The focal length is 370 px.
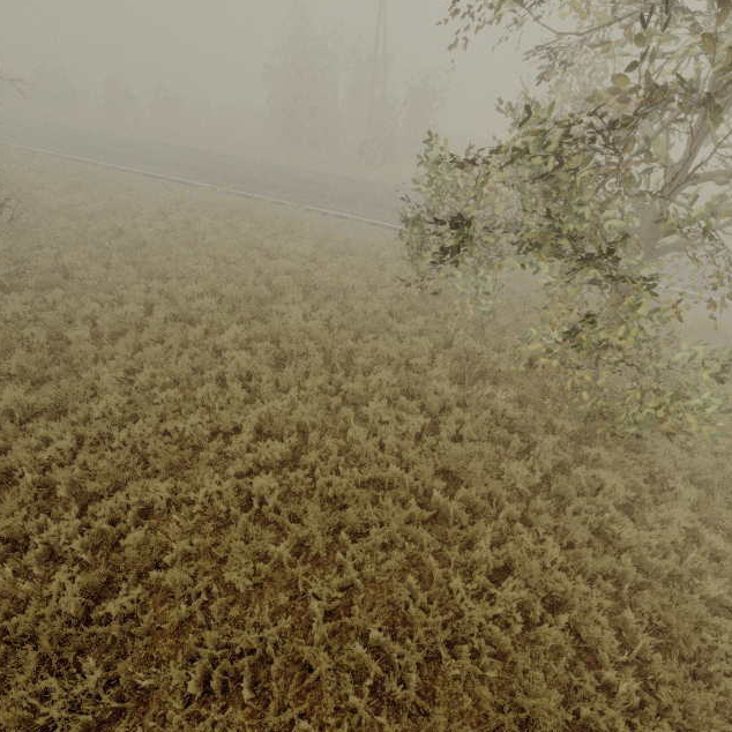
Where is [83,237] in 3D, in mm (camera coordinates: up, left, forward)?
(4360, 9566, 12511)

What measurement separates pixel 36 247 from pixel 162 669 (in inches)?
546

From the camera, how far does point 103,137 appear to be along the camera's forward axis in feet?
83.6

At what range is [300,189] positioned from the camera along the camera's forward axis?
1916 centimetres

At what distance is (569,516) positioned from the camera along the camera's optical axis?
18.7 feet

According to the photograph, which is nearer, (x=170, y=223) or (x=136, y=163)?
(x=170, y=223)

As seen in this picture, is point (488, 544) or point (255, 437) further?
point (255, 437)

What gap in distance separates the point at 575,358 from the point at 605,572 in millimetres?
3275

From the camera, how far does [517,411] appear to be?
290 inches

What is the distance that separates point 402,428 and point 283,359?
363cm

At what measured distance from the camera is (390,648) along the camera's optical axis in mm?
4509

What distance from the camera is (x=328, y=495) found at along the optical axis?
6.21 meters

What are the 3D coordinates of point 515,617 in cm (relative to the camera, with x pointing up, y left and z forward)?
(-325, -193, 477)

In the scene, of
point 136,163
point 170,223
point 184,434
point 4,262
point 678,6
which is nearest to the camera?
point 678,6

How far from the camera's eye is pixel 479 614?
467 cm

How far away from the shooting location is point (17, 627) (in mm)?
4197

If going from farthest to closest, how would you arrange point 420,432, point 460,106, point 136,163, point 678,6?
1. point 460,106
2. point 136,163
3. point 420,432
4. point 678,6

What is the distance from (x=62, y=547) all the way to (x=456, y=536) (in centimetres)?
550

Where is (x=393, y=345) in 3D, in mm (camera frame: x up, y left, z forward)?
(506, -685, 9301)

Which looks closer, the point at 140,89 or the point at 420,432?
the point at 420,432

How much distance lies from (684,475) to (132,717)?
358 inches

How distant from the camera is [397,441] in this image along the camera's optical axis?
272 inches

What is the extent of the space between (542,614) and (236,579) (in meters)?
4.15
